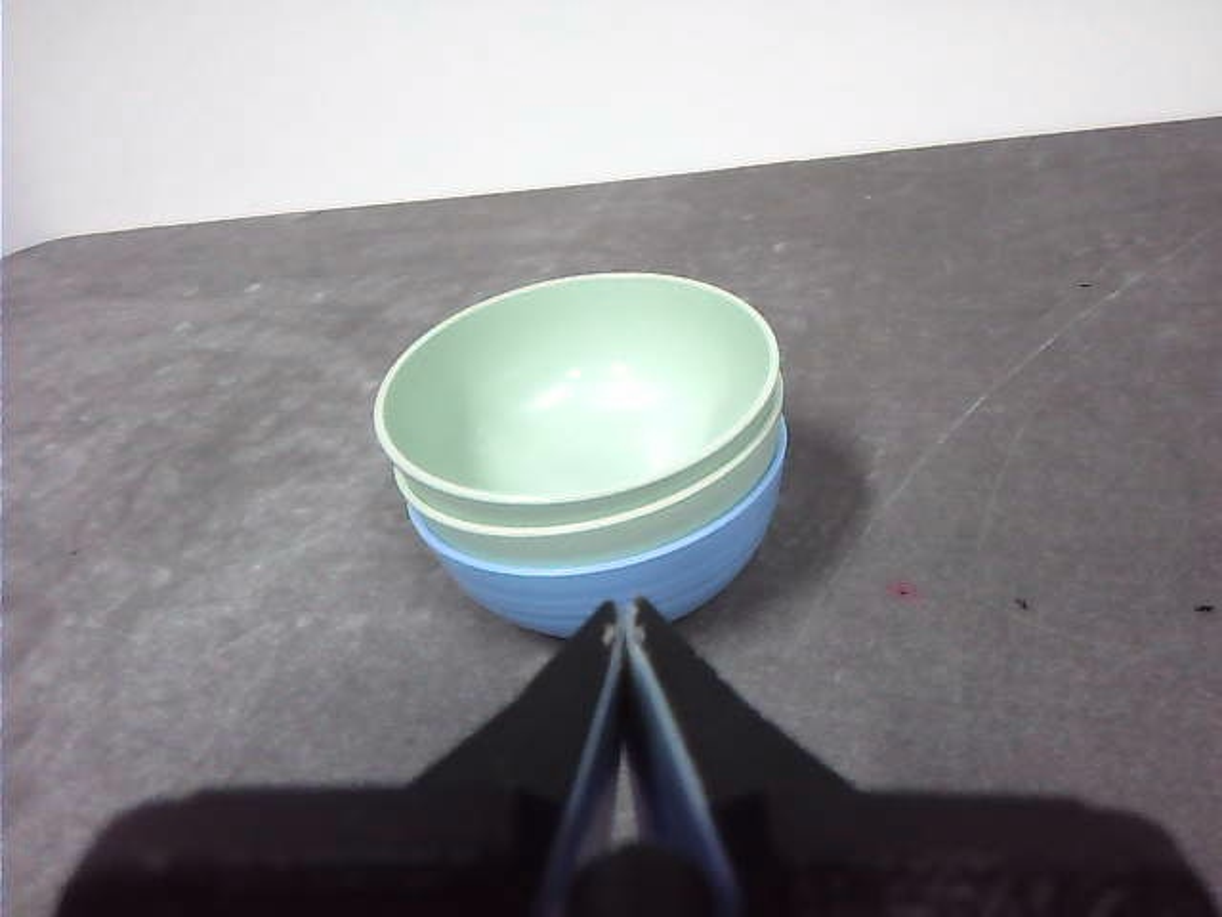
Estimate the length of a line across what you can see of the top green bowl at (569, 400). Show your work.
Actual span ~ 12.9 cm
Edge pixels: (381, 444), (775, 351)
Span in pixels = sqrt((775 - 381)**2 + (444 - 351)**2) = 405 px
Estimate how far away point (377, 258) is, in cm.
70.2
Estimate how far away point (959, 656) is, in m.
0.272
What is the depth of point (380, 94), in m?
0.769
